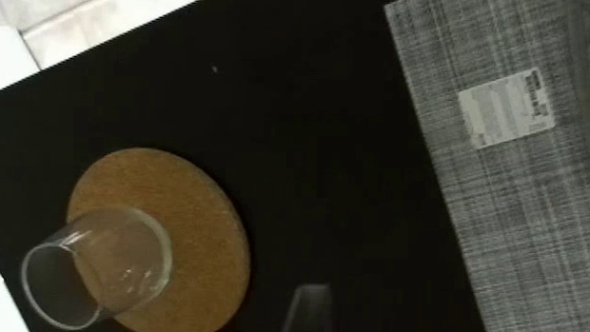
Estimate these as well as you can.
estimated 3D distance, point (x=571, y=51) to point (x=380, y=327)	27 centimeters
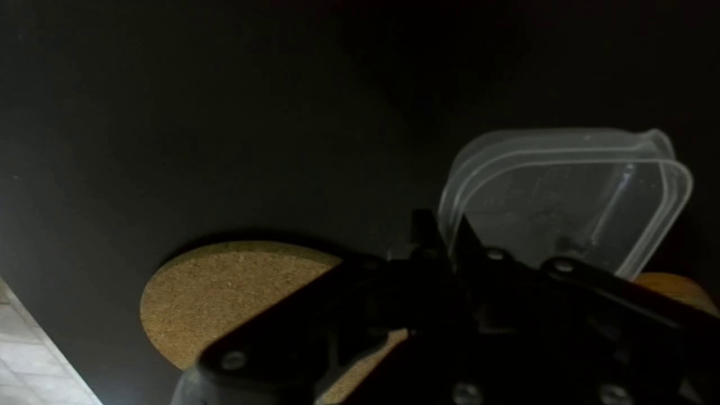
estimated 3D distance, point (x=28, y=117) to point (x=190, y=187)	7 centimeters
